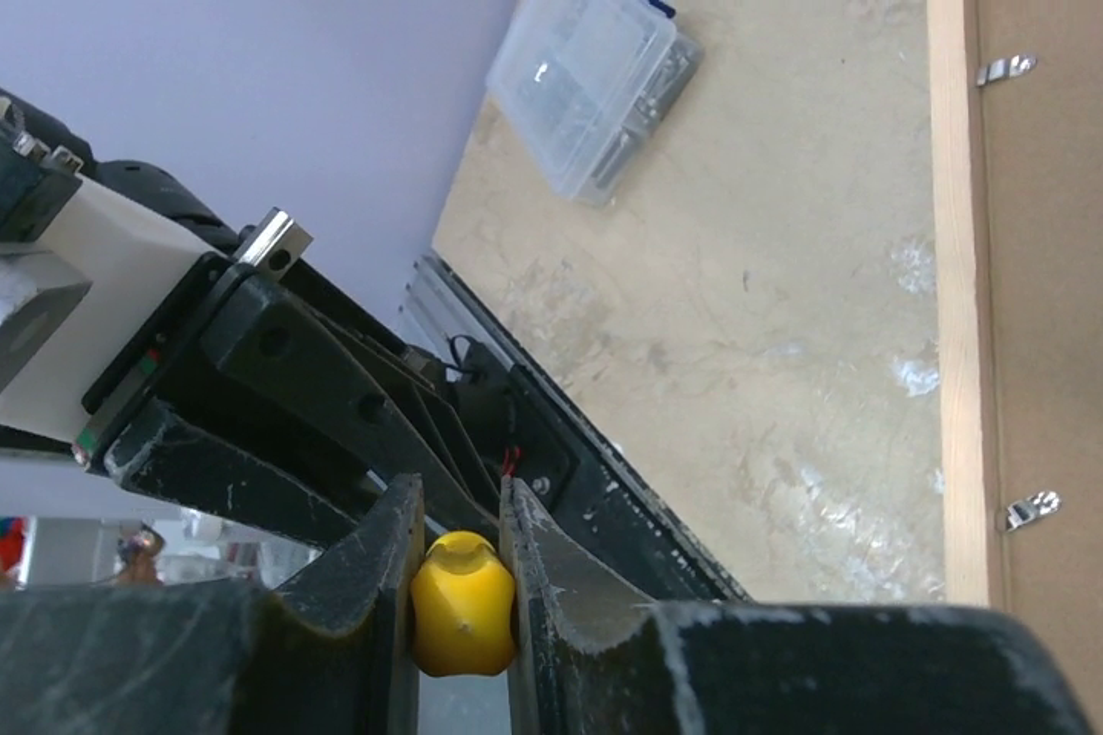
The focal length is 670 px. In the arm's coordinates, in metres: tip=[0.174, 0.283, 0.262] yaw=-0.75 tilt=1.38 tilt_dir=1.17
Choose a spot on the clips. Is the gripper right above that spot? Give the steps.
Clips: at (1028, 510)
Where the gripper would land: (974, 545)
Offset right in the picture ≈ 0.015 m
Offset up in the picture ≈ 0.012 m
Picture right, in the arm's axes = (cos(yaw), sin(yaw)) = (cos(-0.75), sin(-0.75)) = (0.732, -0.682)
Picture up, in the arm's axes = (-sin(yaw), cos(yaw)) = (0.682, 0.732)
Move = offset right × picture right + offset up × picture up = 0.015 × (0.732, -0.682) + 0.012 × (0.682, 0.732) = (0.019, -0.001) m
Goal = tip + move = (0.174, 0.283) + (0.019, -0.001) = (0.193, 0.282) m
Distance to move = √(0.019² + (-0.001)²) = 0.019 m
Lined up (within 0.02 m)? 0.019 < 0.02, so yes
